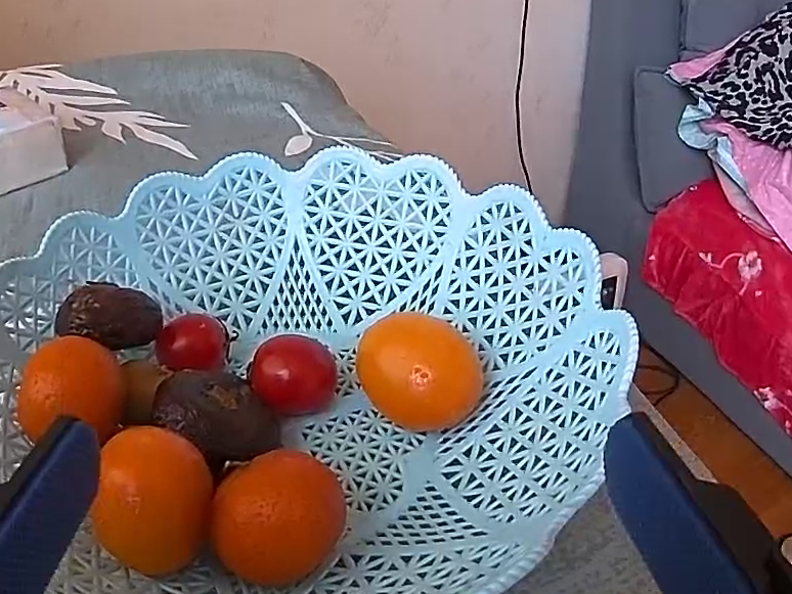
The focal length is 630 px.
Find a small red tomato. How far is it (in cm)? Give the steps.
Pixel: (293, 371)
Opposite edges: (249, 375), (337, 375)
Size in the image = 337 - 249 = 88 px
True size ≈ 3.0 cm
Depth = focal length · true size / size in the image = 630 · 3.0 / 88 = 21.5 cm
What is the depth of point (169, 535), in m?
0.143
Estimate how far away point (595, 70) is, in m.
1.395
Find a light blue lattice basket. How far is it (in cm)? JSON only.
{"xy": [350, 237], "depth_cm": 27.0}
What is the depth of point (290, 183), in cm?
27.5
